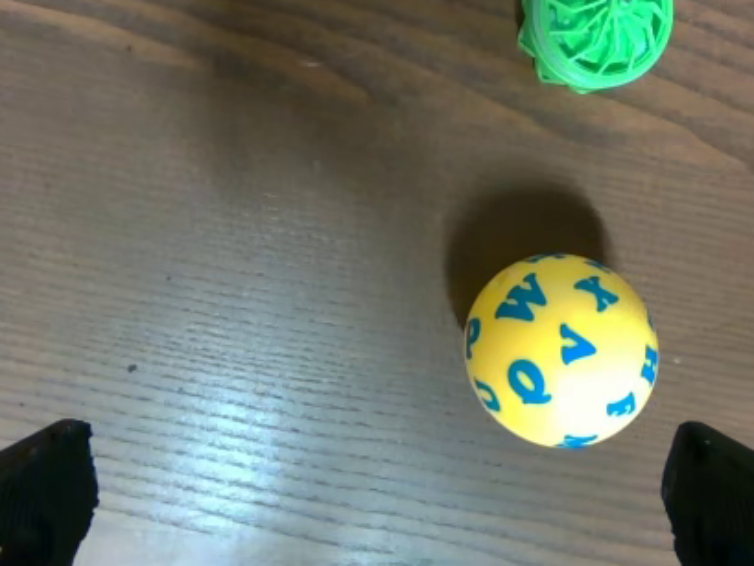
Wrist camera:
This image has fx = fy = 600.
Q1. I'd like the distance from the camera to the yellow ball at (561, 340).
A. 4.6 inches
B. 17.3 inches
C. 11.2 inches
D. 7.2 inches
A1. D

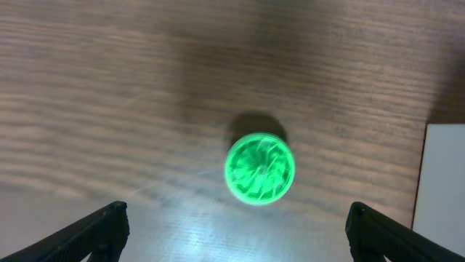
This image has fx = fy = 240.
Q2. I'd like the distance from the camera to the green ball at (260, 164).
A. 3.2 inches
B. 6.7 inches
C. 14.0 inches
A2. B

